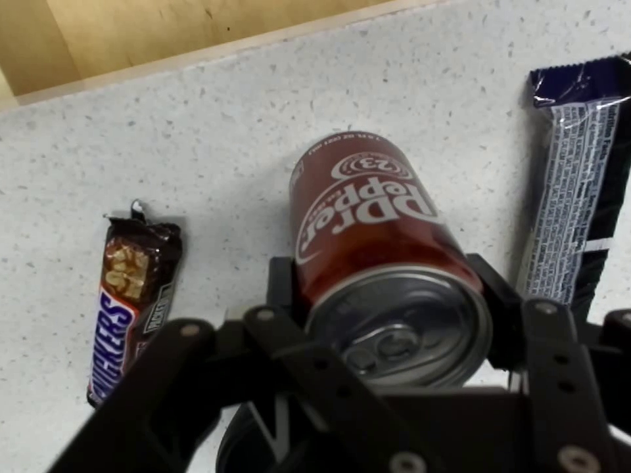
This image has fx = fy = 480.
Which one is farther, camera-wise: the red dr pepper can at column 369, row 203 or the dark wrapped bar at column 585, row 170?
the dark wrapped bar
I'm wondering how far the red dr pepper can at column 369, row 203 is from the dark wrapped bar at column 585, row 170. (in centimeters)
10.9 centimeters
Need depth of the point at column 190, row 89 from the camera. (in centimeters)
19.7 centimeters
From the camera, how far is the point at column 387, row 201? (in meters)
0.158 meters
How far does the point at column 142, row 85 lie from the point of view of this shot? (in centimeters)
19.5 centimeters
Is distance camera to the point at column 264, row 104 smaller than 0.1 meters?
no
